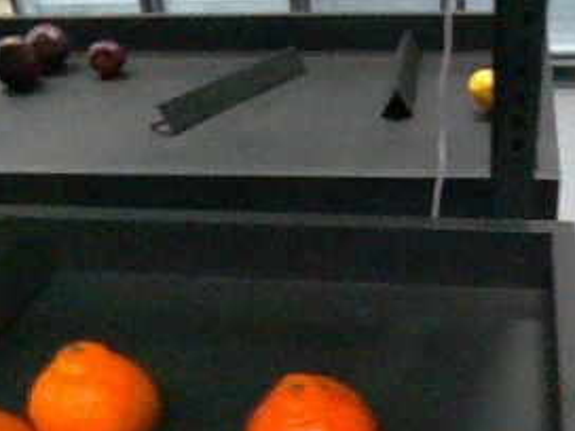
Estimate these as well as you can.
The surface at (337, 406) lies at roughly 606 mm from the camera.
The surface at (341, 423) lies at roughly 595 mm from the camera.
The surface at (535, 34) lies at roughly 817 mm from the camera.
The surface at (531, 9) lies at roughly 807 mm from the camera.
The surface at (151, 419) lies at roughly 692 mm from the camera.
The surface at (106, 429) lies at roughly 655 mm from the camera.
